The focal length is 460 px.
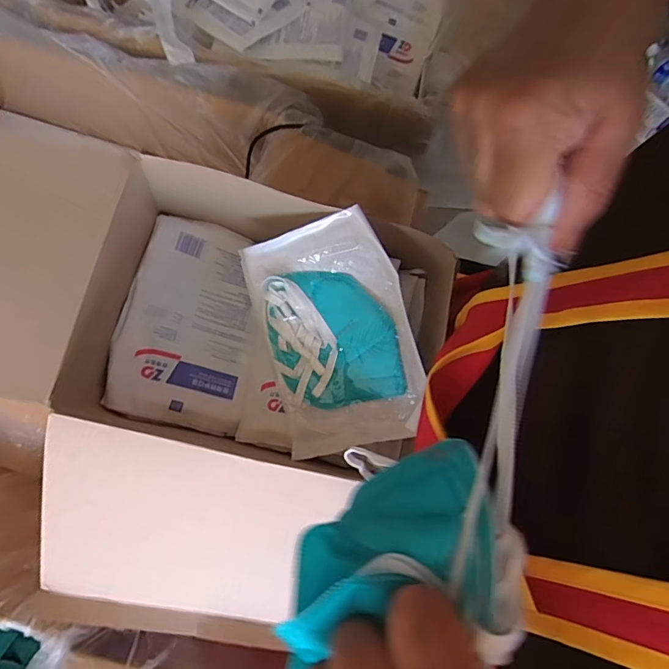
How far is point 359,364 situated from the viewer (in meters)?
0.38

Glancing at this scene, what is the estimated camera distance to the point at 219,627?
0.40 meters

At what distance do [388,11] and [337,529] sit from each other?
758 millimetres

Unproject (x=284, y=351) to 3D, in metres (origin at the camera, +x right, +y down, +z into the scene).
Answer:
(-0.043, 0.014, 0.393)

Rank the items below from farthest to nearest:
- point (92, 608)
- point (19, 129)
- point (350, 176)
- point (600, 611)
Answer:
1. point (19, 129)
2. point (350, 176)
3. point (92, 608)
4. point (600, 611)

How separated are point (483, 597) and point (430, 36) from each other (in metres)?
0.77

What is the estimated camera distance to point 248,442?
42.1 cm

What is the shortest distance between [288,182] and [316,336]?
24.1cm

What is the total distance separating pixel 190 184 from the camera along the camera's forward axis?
14.61 inches

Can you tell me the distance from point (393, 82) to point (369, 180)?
0.28m

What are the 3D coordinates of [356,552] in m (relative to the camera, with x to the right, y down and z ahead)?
(0.010, 0.095, 0.200)

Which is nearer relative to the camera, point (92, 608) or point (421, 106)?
point (92, 608)

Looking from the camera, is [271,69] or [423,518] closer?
[423,518]

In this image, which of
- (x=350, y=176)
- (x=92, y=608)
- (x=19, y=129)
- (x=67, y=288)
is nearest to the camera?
(x=67, y=288)

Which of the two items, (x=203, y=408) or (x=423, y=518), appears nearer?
(x=423, y=518)

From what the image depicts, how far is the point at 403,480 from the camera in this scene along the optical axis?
8.56 inches

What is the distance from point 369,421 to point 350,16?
57.7cm

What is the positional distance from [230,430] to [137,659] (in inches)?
8.99

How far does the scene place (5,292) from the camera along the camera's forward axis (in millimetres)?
286

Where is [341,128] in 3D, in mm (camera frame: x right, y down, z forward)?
(9, -274, 607)

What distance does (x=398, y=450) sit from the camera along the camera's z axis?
1.229ft

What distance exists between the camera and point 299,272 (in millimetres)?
387

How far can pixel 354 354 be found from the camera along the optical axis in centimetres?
37.7
